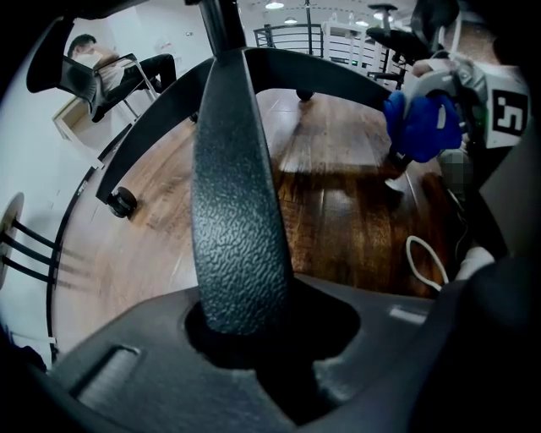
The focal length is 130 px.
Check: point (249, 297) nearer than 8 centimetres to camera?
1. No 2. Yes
2
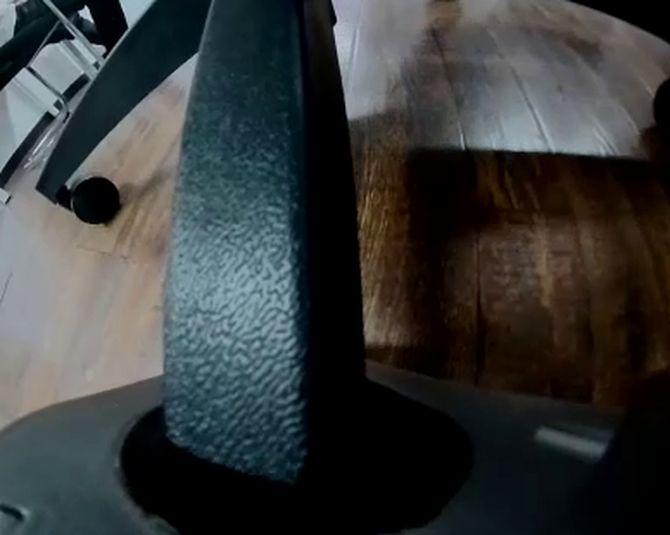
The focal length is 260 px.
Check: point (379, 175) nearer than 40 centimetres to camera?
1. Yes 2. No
1
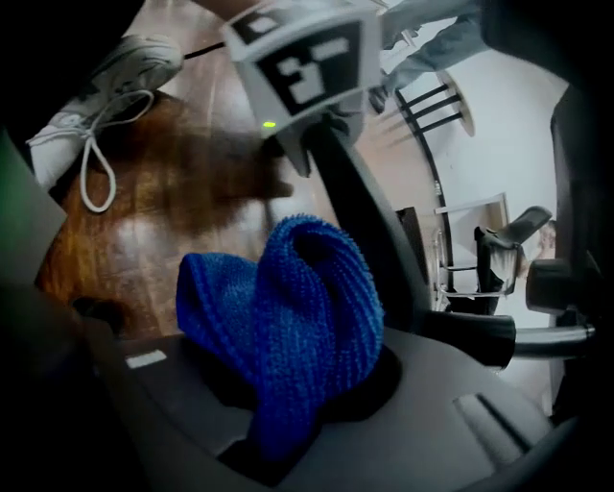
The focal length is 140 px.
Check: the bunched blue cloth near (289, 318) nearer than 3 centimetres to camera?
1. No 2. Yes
1
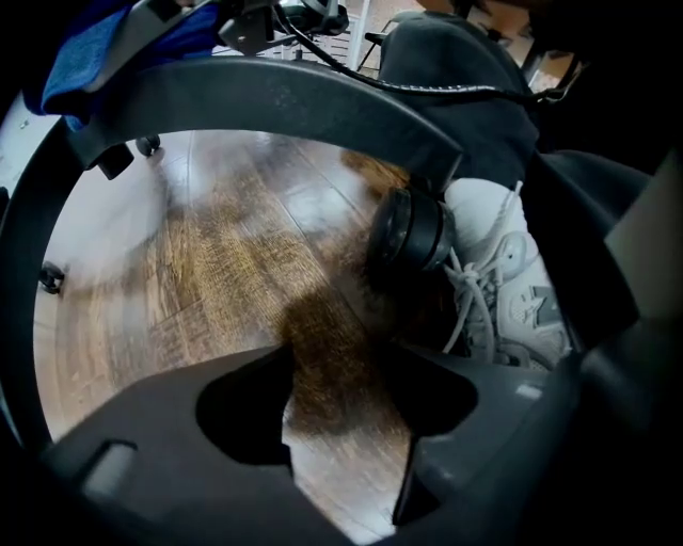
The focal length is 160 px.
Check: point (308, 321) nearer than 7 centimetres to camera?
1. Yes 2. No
2
